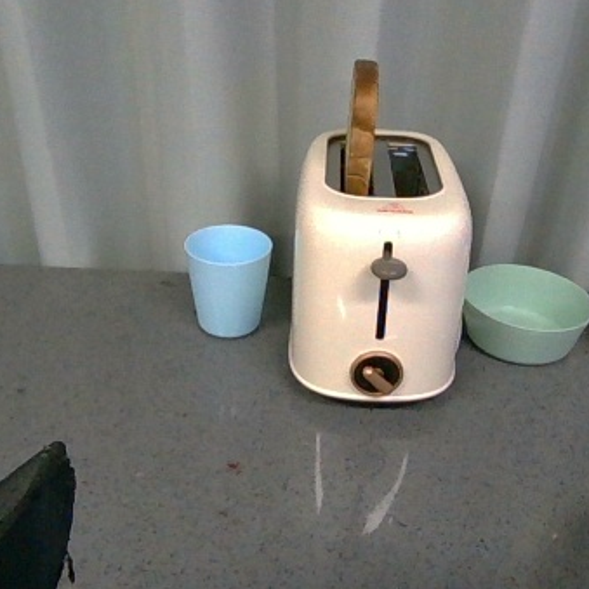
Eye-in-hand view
Relative to the toaster, is steering to the right a move toward or away from it?

toward

If the camera wanted to lean toward the toaster, which way would it lean, left or right?

right

